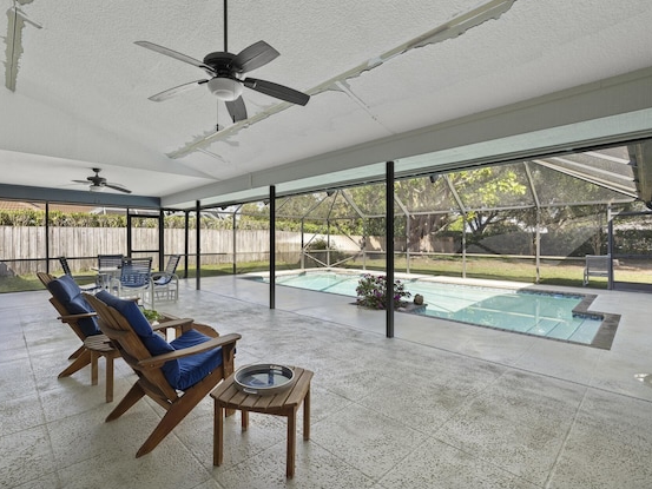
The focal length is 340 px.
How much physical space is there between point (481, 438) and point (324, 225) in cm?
1120

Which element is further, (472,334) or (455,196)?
(455,196)

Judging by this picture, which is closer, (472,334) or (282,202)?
(472,334)

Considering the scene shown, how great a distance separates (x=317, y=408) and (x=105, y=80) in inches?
164

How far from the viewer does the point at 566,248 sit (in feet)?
30.3

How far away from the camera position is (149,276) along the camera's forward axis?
20.7ft

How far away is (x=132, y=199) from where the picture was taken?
9320 millimetres

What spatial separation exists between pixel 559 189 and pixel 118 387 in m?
9.76

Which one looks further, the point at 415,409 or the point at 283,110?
the point at 283,110

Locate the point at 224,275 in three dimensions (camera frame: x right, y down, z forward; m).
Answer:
(-3.45, 1.03, 11.45)

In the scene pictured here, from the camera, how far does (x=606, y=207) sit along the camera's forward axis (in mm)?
8761

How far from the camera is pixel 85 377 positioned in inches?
117

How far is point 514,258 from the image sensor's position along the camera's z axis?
9.90 meters

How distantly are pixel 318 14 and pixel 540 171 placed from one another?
25.1 feet

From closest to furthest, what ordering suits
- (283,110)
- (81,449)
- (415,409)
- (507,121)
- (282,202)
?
(81,449) < (415,409) < (507,121) < (283,110) < (282,202)

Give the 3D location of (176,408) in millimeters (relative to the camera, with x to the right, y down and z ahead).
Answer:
(-882, 962, 1976)

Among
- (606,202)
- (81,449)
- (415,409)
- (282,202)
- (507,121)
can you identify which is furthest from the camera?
(282,202)

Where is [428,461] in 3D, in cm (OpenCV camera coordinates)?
(56, 119, 192)

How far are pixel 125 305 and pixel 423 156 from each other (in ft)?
11.3

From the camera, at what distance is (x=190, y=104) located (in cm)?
415

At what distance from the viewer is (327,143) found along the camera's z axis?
466 centimetres

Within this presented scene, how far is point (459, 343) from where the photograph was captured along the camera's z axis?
416 centimetres

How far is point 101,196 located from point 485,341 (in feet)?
30.8
